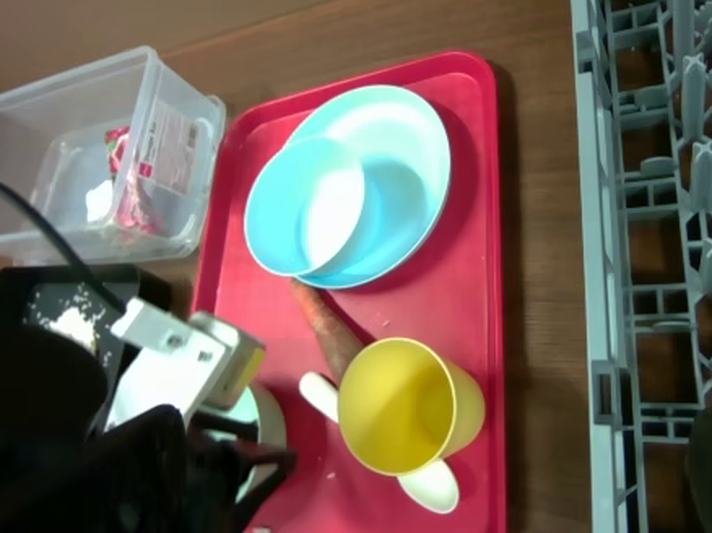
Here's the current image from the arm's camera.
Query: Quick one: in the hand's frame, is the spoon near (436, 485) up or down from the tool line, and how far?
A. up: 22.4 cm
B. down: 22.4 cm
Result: B
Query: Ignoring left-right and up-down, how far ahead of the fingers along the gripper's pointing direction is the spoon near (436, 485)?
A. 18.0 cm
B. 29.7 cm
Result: A
